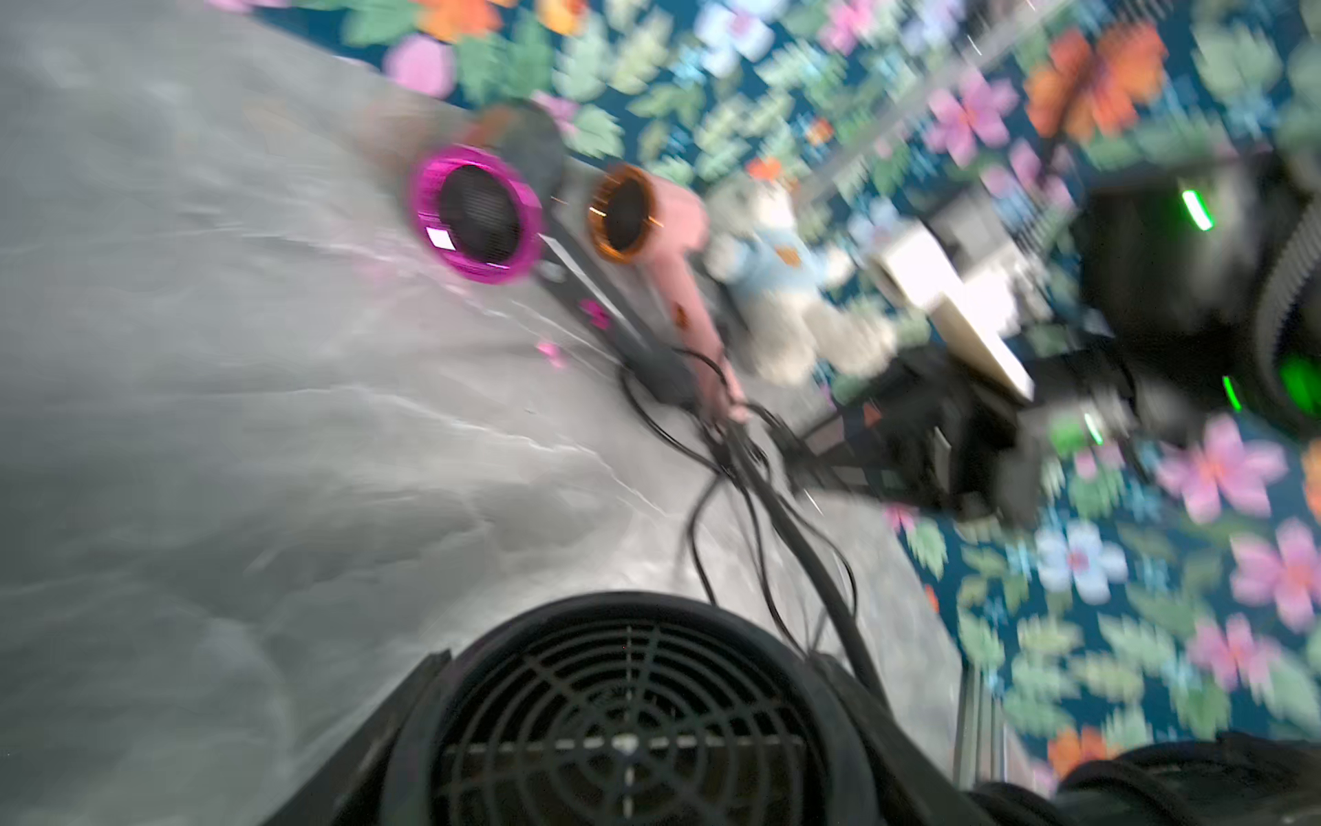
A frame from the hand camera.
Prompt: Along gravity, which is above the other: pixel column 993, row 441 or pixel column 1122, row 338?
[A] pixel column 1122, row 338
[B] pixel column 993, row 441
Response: A

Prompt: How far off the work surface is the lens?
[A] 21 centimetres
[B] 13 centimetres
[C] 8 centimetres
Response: A

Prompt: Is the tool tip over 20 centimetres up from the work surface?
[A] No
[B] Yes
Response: A

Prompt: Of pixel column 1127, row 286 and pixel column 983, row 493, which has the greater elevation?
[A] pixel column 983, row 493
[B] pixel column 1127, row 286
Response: B

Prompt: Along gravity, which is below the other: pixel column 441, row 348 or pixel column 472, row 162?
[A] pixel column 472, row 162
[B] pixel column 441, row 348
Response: B

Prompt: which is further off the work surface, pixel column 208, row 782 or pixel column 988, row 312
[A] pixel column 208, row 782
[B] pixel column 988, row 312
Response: B

